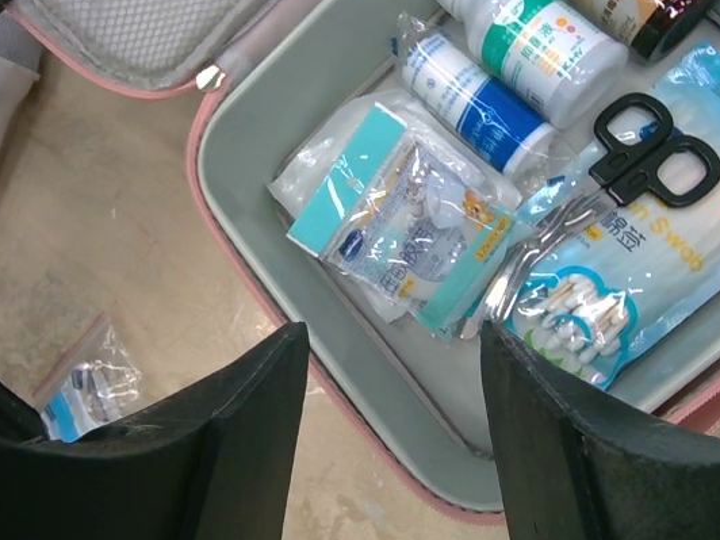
The distance between the lens and the spot at 282,412 is 12cm.
The spot at 554,65 and the spot at 282,412 are 20cm apart.
The range from the camera to the spot at 232,57 is 25cm.
